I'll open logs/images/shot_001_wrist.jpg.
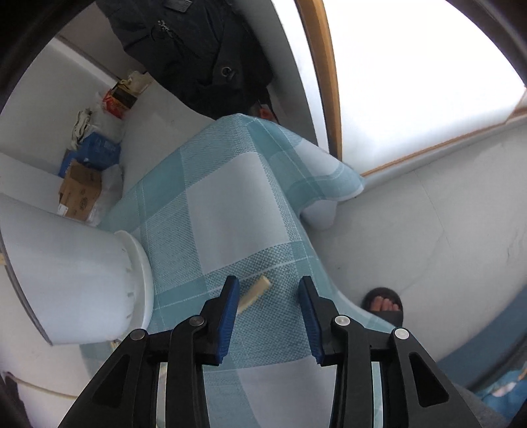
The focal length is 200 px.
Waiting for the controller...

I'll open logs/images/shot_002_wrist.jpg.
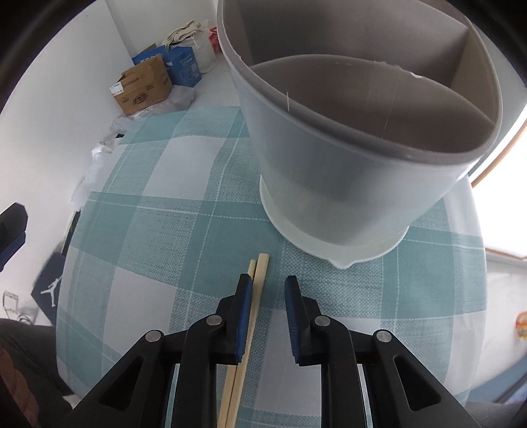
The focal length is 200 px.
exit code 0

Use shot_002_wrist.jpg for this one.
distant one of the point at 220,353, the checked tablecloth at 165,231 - The checked tablecloth at 165,231.
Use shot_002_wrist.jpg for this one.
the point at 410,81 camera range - 6 centimeters.
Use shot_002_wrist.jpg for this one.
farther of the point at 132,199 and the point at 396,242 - The point at 132,199.
